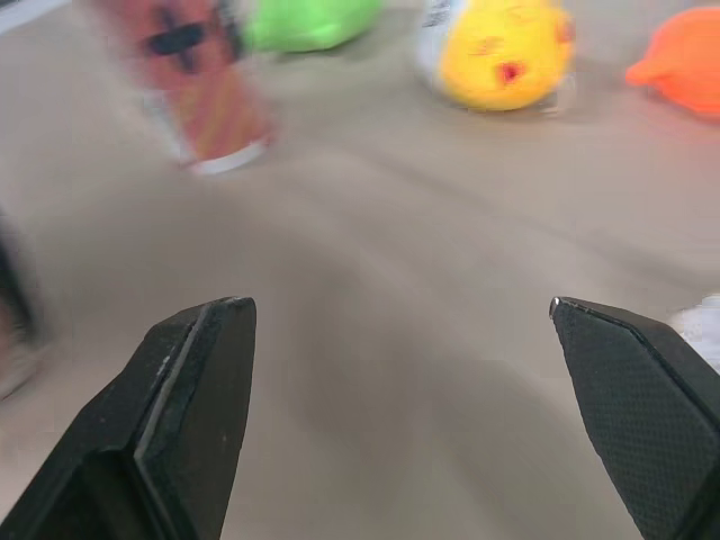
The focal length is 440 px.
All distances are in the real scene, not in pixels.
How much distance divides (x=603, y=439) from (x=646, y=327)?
0.91 inches

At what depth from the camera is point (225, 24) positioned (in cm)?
21.5

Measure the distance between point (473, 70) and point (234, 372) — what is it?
0.212 m

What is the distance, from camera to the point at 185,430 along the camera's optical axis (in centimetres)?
5.9

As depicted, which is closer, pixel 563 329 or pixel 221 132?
pixel 563 329

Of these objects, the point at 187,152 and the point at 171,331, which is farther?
the point at 187,152

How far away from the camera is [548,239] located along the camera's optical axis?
0.187 meters

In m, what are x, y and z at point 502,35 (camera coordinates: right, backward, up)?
(0.072, -0.227, 0.121)

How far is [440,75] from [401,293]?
5.45 inches

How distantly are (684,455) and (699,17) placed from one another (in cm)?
24.6

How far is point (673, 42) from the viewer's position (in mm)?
219

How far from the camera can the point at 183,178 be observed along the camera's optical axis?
10.45 inches

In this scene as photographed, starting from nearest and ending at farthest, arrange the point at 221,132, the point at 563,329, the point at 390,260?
the point at 563,329 < the point at 390,260 < the point at 221,132

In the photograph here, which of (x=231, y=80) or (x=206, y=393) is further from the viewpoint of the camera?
(x=231, y=80)

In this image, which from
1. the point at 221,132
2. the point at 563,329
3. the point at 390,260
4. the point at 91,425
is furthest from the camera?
the point at 221,132

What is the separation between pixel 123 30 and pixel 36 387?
15.9cm

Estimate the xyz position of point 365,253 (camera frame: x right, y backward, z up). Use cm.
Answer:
(0.1, -19.7, 0.7)

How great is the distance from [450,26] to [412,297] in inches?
6.26

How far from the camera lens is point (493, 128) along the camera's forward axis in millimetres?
248

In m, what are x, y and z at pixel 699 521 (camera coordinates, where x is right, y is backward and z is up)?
(0.046, -0.060, -0.035)

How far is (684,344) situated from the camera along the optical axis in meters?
0.071

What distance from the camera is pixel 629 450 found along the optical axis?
0.241 ft

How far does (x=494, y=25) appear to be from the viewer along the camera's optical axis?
0.228 m
